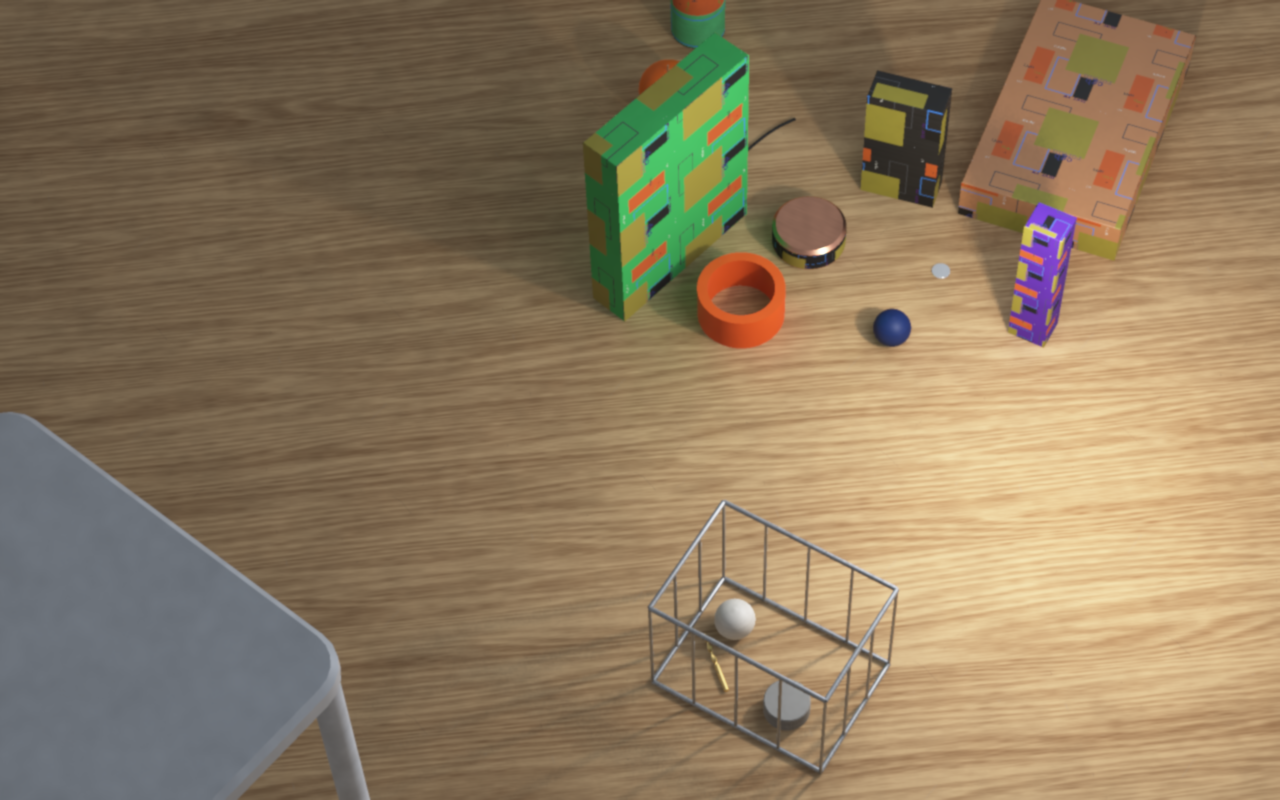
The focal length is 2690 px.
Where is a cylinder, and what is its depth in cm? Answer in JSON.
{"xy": [790, 706], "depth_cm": 273.9}
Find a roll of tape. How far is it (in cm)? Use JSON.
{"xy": [741, 275], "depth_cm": 304.6}
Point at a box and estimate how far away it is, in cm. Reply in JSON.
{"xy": [667, 175], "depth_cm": 290.6}
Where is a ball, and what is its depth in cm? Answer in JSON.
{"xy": [892, 327], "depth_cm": 297.8}
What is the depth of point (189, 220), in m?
3.135
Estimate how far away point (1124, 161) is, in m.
3.073
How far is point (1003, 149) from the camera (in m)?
3.087
